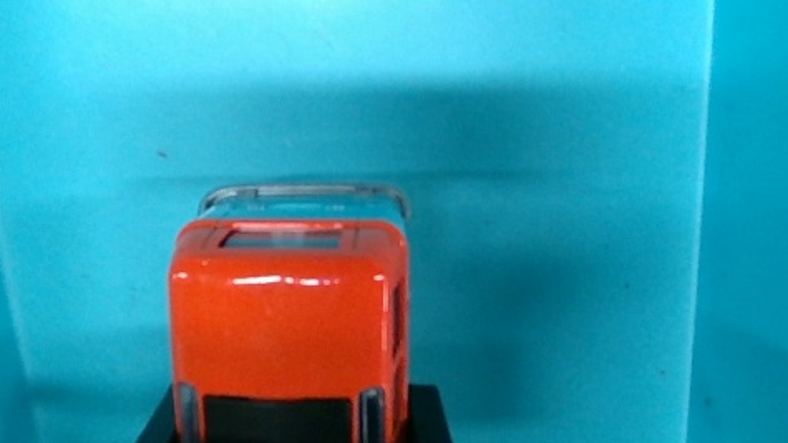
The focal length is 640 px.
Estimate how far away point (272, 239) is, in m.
0.12
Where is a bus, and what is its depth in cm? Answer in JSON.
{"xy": [289, 274], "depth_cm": 11.5}
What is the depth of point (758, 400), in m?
0.17
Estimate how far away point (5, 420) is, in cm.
19.6
